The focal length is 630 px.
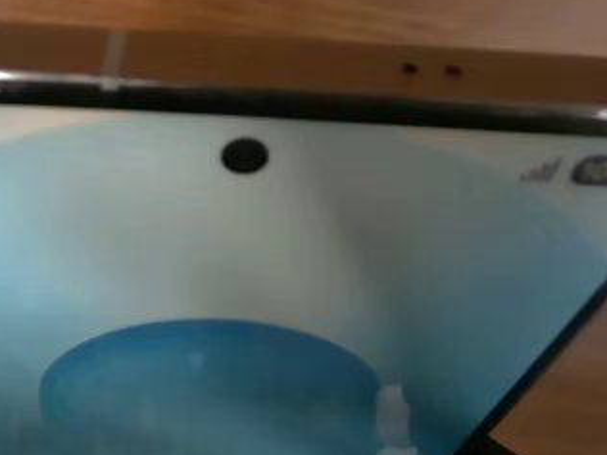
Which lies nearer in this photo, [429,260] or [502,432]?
[429,260]

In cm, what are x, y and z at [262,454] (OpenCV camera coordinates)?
(-0.5, 2.7, 7.5)

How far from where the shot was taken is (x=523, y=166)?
0.05 metres

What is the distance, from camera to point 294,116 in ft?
0.15

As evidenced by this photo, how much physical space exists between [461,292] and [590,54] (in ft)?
0.34

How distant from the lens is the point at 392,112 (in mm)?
46

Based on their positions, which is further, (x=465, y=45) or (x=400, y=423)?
(x=465, y=45)

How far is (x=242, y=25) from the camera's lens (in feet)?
0.39

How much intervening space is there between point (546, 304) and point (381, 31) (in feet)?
0.26

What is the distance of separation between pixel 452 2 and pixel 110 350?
0.10m

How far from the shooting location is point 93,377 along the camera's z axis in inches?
2.47

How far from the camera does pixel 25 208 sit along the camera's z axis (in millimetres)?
47

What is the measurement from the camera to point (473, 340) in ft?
0.21

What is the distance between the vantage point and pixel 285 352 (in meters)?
0.06

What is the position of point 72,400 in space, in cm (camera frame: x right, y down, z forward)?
(-2.5, 1.9, 6.5)

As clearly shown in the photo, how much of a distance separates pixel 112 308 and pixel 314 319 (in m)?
0.02

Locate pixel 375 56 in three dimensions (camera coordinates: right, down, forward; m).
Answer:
(0.005, -0.013, 0.050)

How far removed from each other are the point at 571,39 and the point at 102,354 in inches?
4.78

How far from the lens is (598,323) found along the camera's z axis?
19.1cm

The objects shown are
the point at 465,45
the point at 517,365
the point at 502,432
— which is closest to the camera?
the point at 517,365

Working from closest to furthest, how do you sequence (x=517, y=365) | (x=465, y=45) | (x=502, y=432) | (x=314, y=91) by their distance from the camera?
(x=314, y=91)
(x=517, y=365)
(x=465, y=45)
(x=502, y=432)

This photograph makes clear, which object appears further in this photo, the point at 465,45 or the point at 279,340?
the point at 465,45
